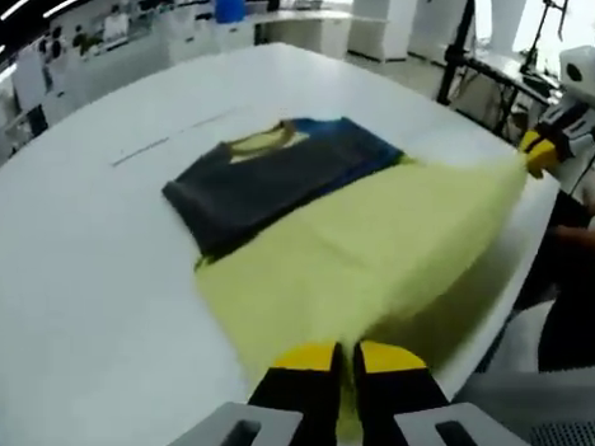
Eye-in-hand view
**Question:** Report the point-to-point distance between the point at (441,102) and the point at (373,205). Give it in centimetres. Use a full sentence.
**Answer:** From the point at (441,102) to the point at (373,205) it is 72 centimeters.

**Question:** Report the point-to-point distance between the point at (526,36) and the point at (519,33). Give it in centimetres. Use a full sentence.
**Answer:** From the point at (526,36) to the point at (519,33) it is 13 centimeters.

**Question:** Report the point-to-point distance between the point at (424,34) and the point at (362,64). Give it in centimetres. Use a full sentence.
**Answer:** From the point at (424,34) to the point at (362,64) it is 166 centimeters.

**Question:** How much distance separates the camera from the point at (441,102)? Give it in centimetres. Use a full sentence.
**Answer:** In this image, the depth of the point at (441,102) is roughly 74 centimeters.

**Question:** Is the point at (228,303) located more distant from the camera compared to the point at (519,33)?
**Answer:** no

